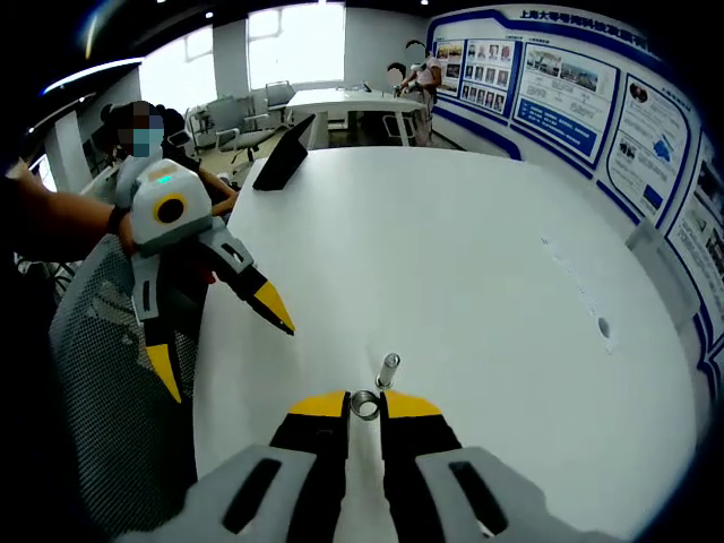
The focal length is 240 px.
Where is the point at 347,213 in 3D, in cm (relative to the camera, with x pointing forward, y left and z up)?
(38.9, 3.1, 11.0)

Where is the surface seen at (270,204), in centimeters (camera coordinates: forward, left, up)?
(40.7, 17.9, 14.0)

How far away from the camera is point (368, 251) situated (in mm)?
328

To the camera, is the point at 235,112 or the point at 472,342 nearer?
the point at 472,342

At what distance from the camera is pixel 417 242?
346 millimetres

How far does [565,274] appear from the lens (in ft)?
1.06

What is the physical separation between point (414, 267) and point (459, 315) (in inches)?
3.46

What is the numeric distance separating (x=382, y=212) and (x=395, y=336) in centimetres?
22.9

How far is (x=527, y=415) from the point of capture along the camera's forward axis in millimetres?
180

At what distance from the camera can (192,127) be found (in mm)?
2663

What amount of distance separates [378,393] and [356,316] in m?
0.09

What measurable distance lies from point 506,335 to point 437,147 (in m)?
3.31

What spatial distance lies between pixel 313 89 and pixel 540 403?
13.671ft

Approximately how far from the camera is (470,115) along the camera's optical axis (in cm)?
248.1

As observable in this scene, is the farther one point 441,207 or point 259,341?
point 441,207

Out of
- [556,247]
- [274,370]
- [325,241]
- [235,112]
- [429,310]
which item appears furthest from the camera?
[235,112]

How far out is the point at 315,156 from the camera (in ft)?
1.88

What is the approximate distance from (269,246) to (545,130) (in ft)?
8.54

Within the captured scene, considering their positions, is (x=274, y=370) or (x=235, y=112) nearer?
(x=274, y=370)

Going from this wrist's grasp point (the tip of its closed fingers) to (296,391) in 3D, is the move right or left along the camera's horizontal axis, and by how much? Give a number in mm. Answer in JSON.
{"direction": "left", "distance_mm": 70}

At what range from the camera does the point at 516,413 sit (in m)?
0.18

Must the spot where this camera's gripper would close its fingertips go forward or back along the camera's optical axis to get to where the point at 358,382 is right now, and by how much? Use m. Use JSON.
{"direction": "forward", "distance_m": 0.086}

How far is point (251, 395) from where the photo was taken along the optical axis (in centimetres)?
19.3

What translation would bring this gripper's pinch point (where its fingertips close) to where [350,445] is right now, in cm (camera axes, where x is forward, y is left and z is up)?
(4.6, 1.8, -8.3)

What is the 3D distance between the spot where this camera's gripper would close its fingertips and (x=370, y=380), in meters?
0.10

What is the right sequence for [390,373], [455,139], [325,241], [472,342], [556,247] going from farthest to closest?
[455,139] > [556,247] > [325,241] > [472,342] > [390,373]

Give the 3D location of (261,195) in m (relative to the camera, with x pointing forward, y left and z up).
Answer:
(0.432, 0.213, 0.171)
